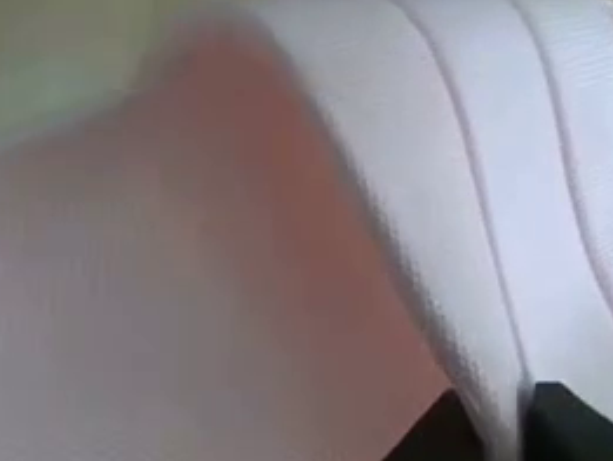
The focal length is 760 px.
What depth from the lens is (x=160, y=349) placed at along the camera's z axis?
6.20 inches

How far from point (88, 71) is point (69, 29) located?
1.2 centimetres

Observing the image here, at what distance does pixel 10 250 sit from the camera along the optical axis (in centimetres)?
15.4

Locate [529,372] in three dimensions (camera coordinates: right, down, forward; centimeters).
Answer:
(3.1, 2.0, 10.3)

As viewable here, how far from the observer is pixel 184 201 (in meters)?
0.158

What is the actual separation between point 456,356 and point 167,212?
0.079 m

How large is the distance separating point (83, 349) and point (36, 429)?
0.017 meters

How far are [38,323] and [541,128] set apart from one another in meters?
0.100

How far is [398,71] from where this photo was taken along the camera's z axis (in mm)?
117

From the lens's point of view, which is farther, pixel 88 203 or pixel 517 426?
pixel 88 203

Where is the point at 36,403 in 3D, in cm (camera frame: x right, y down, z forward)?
(-4.9, 3.3, 15.0)

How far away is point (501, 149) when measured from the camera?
12.0 cm

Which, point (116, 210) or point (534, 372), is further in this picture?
point (116, 210)

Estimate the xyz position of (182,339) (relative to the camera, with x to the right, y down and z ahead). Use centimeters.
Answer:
(-2.4, 2.2, 15.8)

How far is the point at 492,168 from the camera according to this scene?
118 mm

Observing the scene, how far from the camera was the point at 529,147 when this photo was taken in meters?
0.124

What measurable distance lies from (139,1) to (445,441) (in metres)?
0.158

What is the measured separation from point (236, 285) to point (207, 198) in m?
0.018

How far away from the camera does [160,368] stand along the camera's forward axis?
0.156 metres

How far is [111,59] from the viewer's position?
199mm
